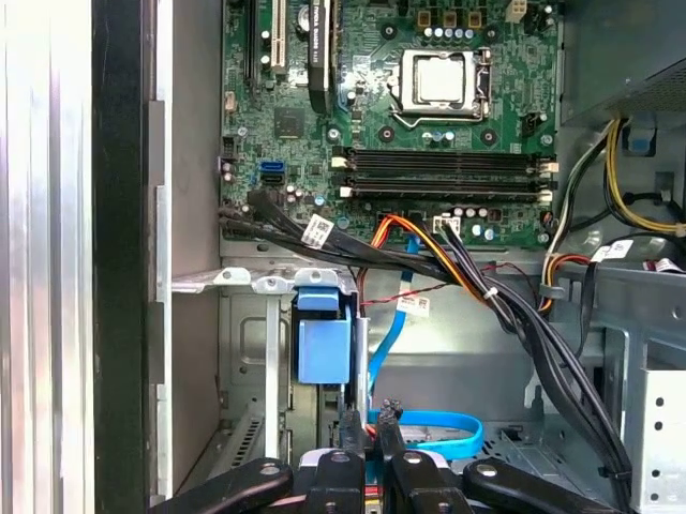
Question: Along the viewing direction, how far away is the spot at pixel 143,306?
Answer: 156 millimetres or so.

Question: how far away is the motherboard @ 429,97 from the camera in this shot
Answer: I'd estimate 303 millimetres.

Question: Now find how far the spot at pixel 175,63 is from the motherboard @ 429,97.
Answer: Estimated: 172 millimetres.

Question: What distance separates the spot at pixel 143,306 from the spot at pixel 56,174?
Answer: Estimated: 241 millimetres.

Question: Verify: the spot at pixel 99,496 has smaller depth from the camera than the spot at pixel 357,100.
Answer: yes

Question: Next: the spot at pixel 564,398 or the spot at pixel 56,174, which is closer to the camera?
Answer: The spot at pixel 564,398 is nearer.

